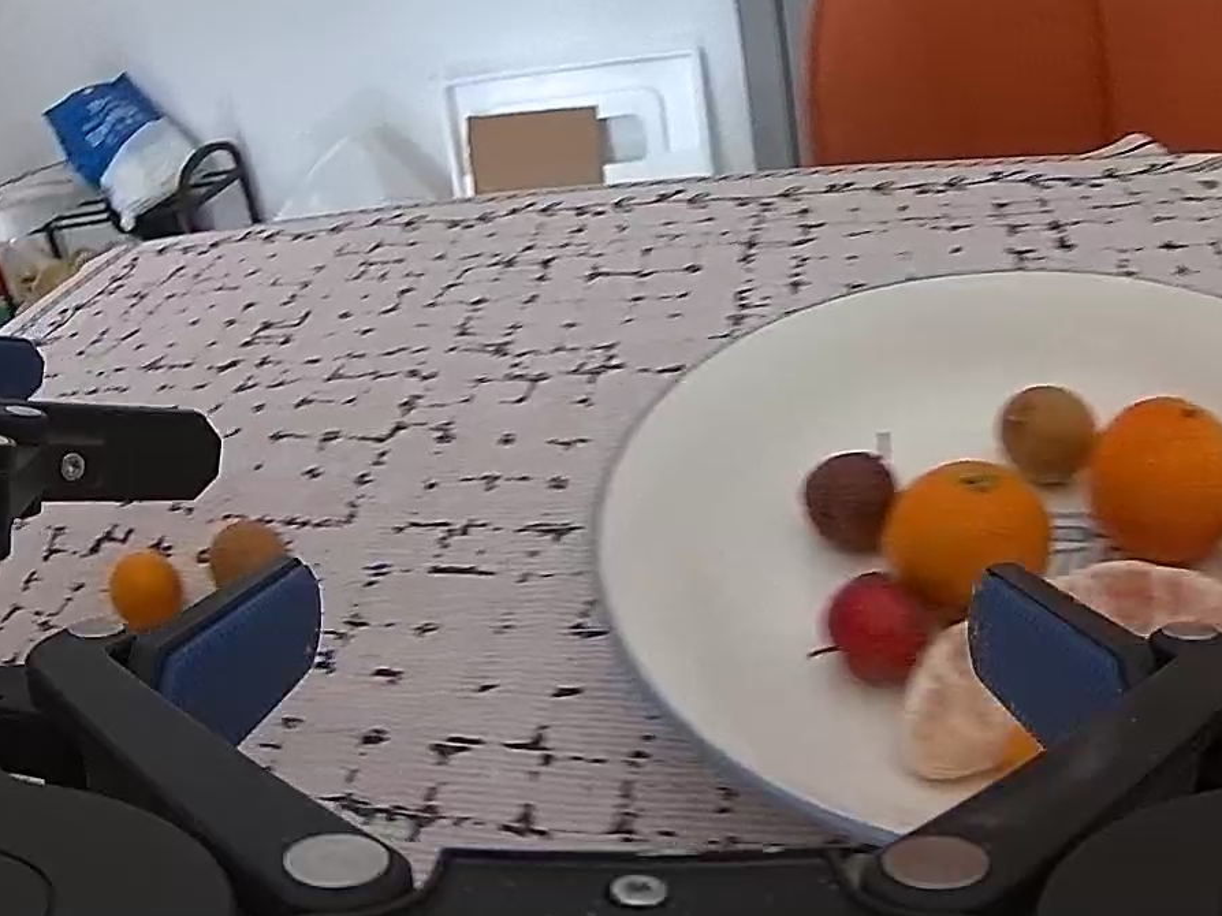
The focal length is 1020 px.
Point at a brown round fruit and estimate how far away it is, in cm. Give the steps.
Location: (849, 491)
Edges: (831, 544), (863, 452)
Size in pixels = √((863 - 831)² + (544 - 452)²) = 97 px
Actual size ≈ 2.4 cm
Depth = focal length · actual size / size in pixels = 1020 · 2.4 / 97 = 25.2 cm
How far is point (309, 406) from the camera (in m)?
0.359
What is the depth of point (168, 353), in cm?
43.7
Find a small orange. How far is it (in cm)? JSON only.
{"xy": [1168, 460], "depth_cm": 21.0}
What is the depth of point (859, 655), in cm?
20.3
